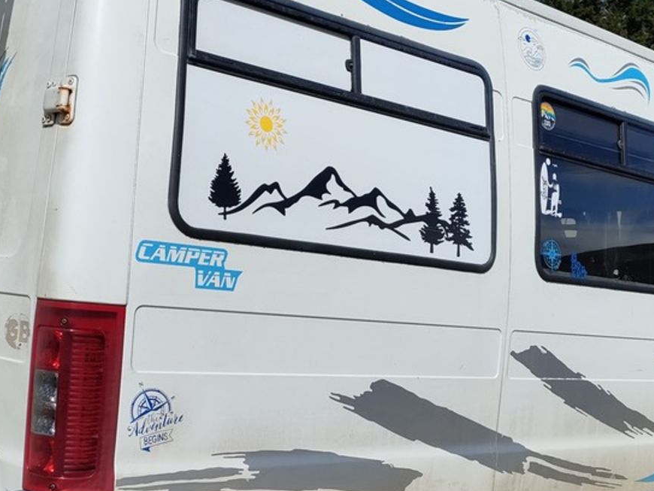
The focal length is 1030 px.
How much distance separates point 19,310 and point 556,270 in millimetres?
2277

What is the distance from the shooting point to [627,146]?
488cm

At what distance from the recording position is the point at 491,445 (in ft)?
13.3

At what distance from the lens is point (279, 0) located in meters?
3.54

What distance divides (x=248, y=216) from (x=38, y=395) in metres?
0.87

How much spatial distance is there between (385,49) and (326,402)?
51.6 inches

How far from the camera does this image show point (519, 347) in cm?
417

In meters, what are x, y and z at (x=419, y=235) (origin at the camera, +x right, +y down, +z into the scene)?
(0.34, -0.03, 3.82)

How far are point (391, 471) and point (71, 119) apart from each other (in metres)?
1.65

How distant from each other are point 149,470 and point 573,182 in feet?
7.83

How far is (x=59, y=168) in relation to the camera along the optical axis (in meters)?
3.05

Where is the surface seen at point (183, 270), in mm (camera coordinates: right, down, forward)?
(-435, 79, 3166)

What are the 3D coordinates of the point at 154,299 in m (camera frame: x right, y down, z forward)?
(-0.51, 0.16, 3.10)

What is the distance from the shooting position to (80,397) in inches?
115

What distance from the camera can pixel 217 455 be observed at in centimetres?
322

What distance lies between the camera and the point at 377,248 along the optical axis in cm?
369

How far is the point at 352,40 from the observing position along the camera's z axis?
3749 millimetres
